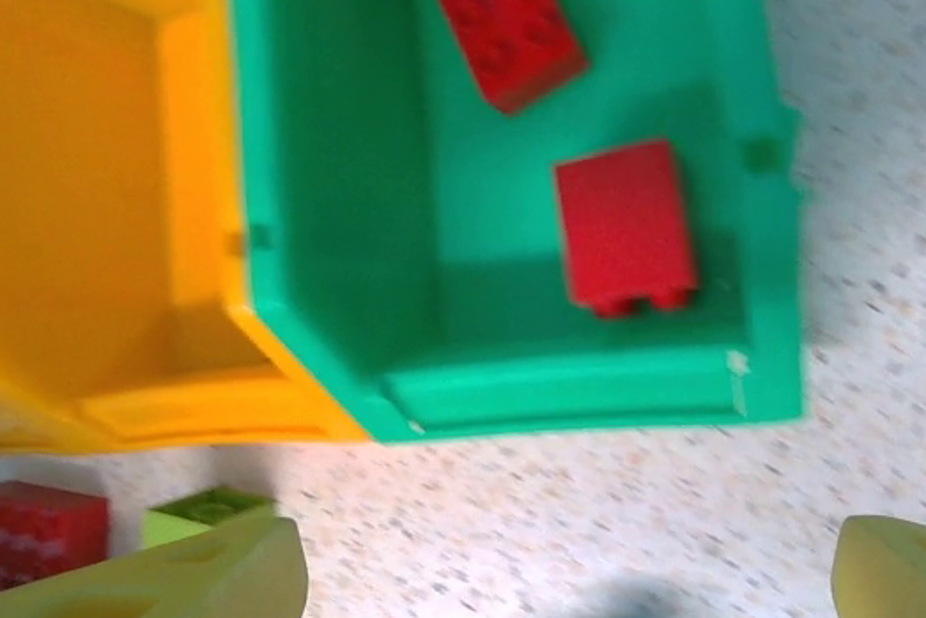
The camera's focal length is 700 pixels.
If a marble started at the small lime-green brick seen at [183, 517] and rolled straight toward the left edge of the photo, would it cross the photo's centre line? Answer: no
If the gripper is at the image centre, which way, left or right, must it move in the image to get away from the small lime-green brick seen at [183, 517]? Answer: right
